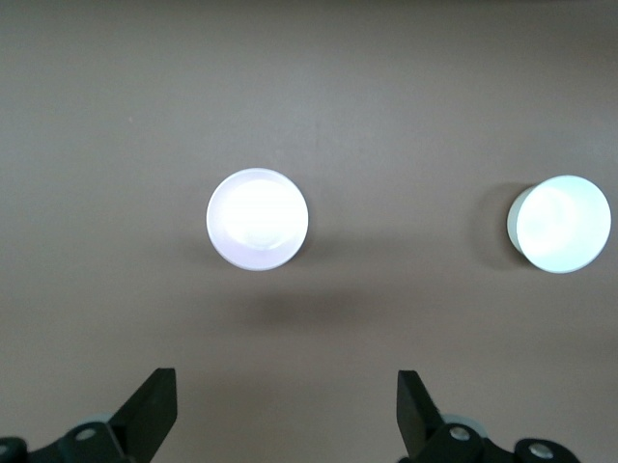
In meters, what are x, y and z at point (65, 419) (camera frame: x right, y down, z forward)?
(-0.340, 0.253, 0.512)

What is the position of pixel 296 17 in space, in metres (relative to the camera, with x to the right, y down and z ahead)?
(-0.019, -0.267, 0.456)

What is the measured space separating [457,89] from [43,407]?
696 mm

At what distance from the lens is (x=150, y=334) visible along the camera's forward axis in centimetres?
50.0

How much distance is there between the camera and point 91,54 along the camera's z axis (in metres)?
0.452

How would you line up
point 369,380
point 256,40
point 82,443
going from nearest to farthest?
point 82,443 → point 256,40 → point 369,380

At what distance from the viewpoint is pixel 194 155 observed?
47.3cm

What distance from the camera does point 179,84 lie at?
46.1cm

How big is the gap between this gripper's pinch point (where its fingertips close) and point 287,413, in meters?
0.403

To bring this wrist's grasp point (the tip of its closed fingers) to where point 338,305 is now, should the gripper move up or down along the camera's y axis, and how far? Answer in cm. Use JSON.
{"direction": "down", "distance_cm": 3.2}

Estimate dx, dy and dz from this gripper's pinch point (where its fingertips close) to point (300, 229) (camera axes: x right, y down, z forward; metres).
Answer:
(-0.004, -0.070, 0.301)

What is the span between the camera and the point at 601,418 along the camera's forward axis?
53.9 cm

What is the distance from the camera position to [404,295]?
506 mm

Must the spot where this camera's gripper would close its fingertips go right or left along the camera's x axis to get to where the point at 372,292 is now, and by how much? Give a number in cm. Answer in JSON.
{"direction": "right", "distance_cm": 9.1}

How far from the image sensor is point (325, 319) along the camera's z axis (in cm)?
50.6

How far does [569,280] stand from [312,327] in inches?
14.16

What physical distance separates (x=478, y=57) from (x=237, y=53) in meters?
0.303

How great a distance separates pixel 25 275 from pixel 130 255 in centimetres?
14.0

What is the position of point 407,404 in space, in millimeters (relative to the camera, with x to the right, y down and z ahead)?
(34, 60, 132)

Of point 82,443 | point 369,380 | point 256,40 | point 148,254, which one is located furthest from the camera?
point 369,380

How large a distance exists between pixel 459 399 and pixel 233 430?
32.2 cm

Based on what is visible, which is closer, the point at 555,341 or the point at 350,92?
the point at 350,92

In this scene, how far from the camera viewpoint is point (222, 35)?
455 mm

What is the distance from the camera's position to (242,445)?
1.722 feet

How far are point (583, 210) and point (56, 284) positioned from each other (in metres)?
0.692

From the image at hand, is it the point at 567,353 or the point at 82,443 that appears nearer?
the point at 82,443

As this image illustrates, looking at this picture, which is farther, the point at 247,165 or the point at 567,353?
the point at 567,353
